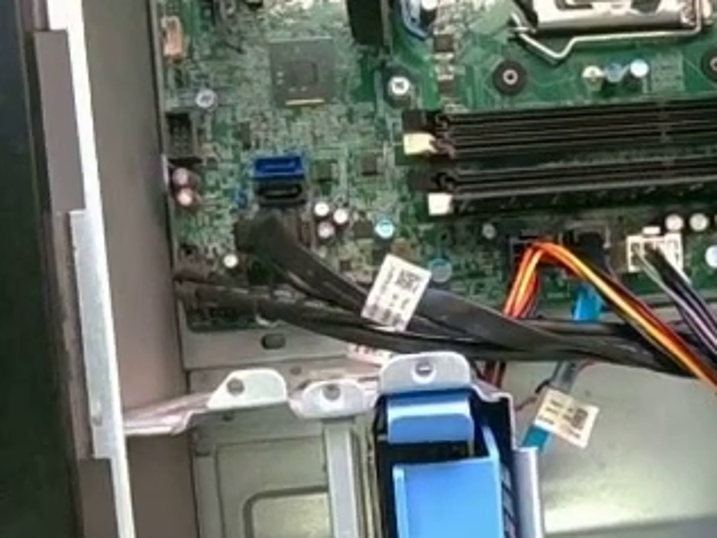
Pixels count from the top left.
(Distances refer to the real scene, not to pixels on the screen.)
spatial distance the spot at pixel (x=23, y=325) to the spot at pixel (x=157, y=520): 5.1 inches.
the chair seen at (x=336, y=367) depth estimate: Chair not visible.
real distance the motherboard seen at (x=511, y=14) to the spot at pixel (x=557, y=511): 7.1 inches.
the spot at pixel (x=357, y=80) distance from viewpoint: 12.6 inches.
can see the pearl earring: No.
